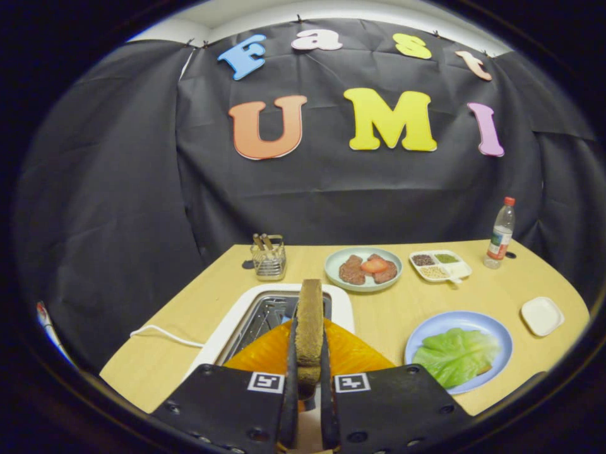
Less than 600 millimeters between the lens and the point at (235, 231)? No
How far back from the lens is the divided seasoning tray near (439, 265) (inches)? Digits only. 17.8
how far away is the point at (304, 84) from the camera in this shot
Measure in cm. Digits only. 61.9
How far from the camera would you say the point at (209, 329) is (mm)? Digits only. 332
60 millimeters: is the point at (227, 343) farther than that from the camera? Yes
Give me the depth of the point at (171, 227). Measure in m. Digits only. 0.715
